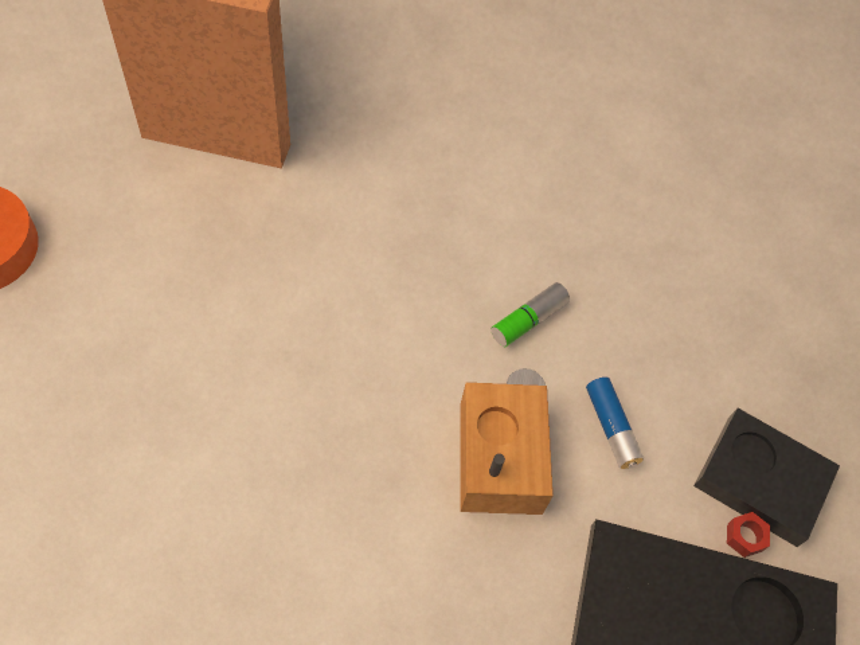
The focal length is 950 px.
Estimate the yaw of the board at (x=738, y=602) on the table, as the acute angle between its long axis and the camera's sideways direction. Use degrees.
14°.
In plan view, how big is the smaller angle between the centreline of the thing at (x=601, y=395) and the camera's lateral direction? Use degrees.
73°.
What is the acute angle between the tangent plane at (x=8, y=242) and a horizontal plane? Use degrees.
0°.
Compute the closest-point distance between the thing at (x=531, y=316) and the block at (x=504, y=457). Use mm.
35 mm.
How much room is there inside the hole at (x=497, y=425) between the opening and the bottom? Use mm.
6 mm.
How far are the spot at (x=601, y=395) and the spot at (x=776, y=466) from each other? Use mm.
99 mm.
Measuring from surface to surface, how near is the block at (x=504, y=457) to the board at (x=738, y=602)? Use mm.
26 mm.
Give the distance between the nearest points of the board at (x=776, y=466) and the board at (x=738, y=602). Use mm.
18 mm.
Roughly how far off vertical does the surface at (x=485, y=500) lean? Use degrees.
0°.
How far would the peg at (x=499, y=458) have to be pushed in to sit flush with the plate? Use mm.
18 mm.
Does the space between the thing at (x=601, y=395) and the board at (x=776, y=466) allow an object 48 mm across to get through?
No.
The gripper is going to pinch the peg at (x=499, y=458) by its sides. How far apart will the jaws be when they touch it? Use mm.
6 mm.
